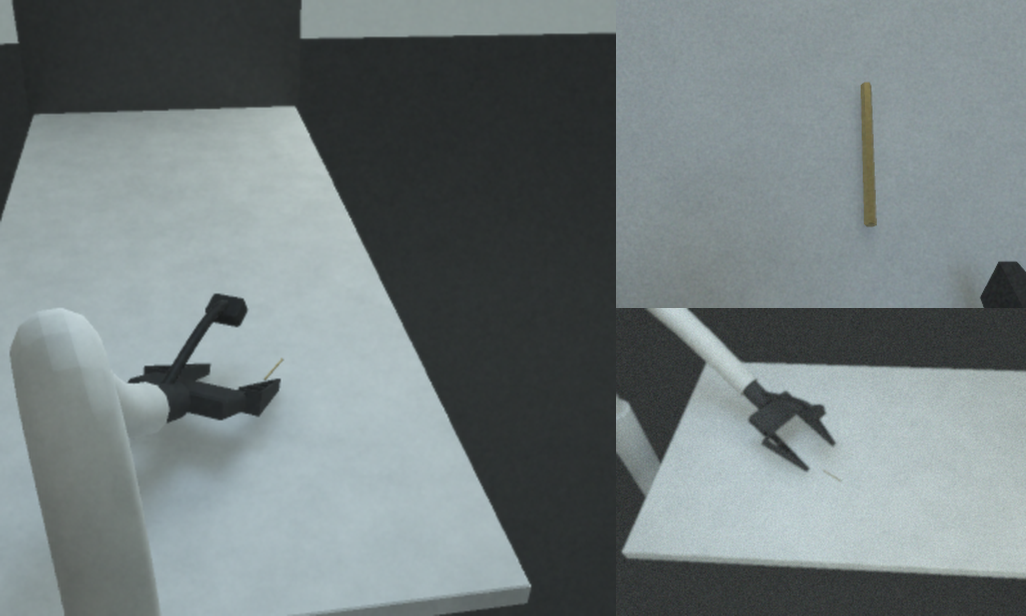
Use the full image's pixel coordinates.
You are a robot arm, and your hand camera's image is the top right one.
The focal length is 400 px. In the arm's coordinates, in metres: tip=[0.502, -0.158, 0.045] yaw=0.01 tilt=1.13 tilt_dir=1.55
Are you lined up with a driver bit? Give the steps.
Driver bit: pixel (868, 156)
Spot straight below the gripper: (795, 290)
Error right in the image ~ 0.025 m
Error up in the image ~ 0.044 m
Image right, in the arm's axes = (cos(yaw), sin(yaw)) = (cos(0.01), sin(0.01)) = (1.000, 0.010)
Image up, in the arm's axes = (-sin(yaw), cos(yaw)) = (-0.010, 1.000)
Move = error right * image right + error up * image up = 0.025 * (1.000, 0.010) + 0.044 * (-0.010, 1.000) = (0.025, 0.044) m
Goal = tip + move = (0.502, -0.158) + (0.025, 0.044) = (0.527, -0.114) m
Length of the move = sqrt(0.025**2 + 0.044**2) = 0.051 m
Lined up (within 0.02 m)? 0.051 >= 0.02, so no
